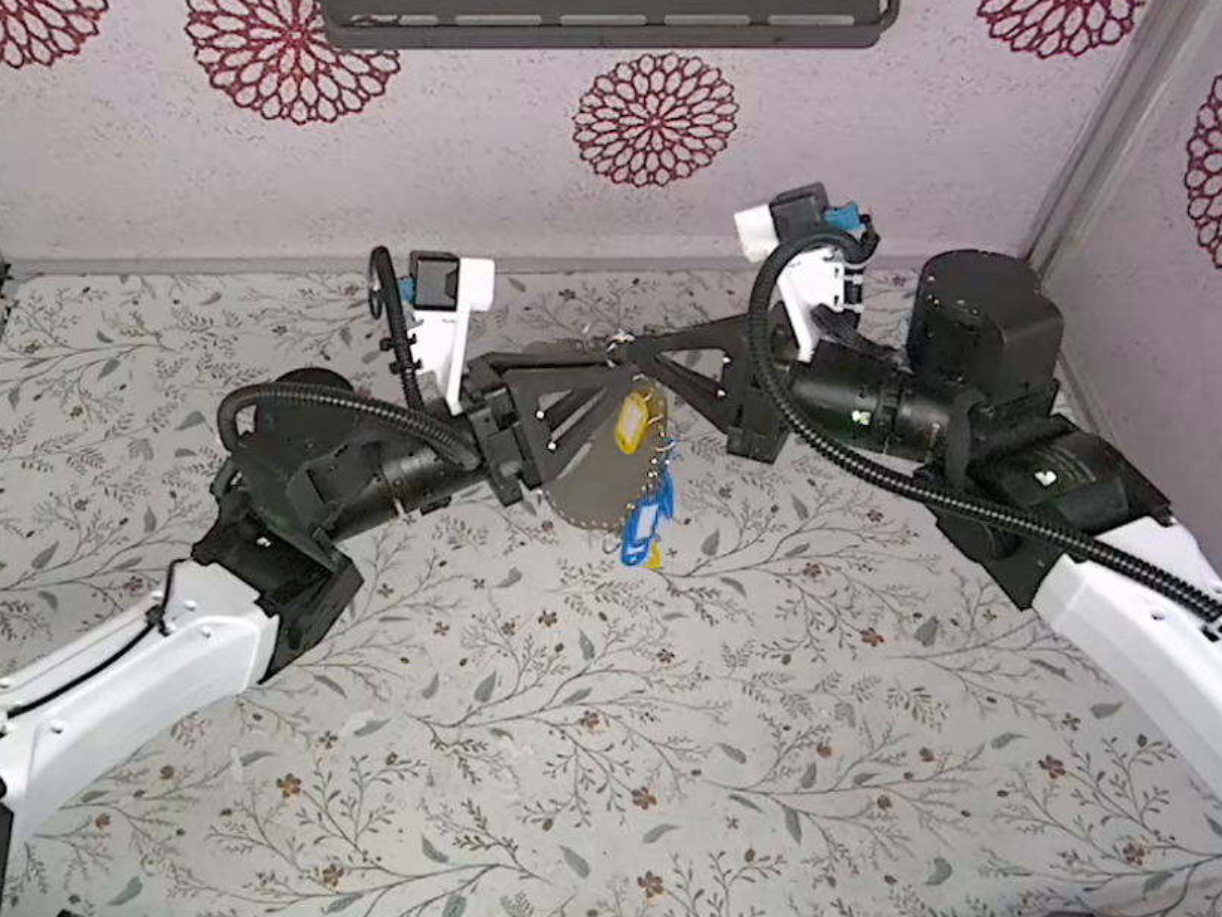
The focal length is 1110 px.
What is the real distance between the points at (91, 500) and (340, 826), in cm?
39.4
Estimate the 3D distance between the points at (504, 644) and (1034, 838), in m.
0.44
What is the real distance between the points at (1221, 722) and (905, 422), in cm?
19.6
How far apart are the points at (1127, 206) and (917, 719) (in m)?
0.60
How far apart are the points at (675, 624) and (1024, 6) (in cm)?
66.5
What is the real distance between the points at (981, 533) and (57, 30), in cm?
91.0
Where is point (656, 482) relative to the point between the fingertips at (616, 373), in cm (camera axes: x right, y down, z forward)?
3.2, 7.1, 4.3
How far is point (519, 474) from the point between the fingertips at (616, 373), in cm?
9.7
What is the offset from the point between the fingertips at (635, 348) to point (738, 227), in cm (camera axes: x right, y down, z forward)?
4.6, -6.5, -7.0
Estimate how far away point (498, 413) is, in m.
0.64
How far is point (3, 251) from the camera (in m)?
1.27
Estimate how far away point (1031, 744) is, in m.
0.89
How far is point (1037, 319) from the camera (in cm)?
52.7
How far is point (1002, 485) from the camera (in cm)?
53.4
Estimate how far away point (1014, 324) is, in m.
0.52
